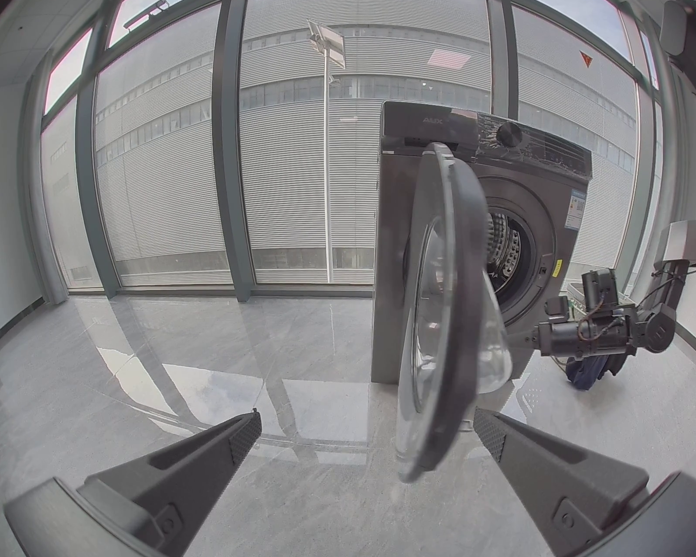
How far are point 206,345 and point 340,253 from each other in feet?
2.876

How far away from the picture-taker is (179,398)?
66.2 centimetres

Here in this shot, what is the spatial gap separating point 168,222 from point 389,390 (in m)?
1.660

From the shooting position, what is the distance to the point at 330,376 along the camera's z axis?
79.8 centimetres

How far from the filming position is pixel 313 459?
1.646ft

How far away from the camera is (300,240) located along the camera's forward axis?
1.347 m

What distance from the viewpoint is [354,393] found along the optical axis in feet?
2.364

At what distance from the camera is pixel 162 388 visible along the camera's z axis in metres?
0.692

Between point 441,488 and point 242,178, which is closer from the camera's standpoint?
point 441,488

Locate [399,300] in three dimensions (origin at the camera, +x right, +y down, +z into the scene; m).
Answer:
(0.138, 0.059, 0.599)

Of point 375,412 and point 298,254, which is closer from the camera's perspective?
point 375,412

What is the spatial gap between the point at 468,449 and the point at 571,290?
78.8cm

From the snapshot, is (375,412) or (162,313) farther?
(162,313)

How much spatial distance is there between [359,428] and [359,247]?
973 millimetres

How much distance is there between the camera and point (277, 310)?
49.77 inches

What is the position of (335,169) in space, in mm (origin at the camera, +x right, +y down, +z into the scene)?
(-73, -590, 1170)

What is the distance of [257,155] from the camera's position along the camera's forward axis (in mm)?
1169

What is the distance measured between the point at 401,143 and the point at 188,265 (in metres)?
1.572

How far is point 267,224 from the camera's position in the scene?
1.323m

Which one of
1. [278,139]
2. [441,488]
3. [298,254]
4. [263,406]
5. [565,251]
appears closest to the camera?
[441,488]

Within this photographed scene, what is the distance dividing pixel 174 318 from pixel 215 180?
83.5 cm

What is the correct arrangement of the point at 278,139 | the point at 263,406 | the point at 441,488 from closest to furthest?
the point at 441,488 < the point at 263,406 < the point at 278,139

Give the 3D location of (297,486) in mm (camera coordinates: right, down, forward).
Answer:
(-137, 518, 429)
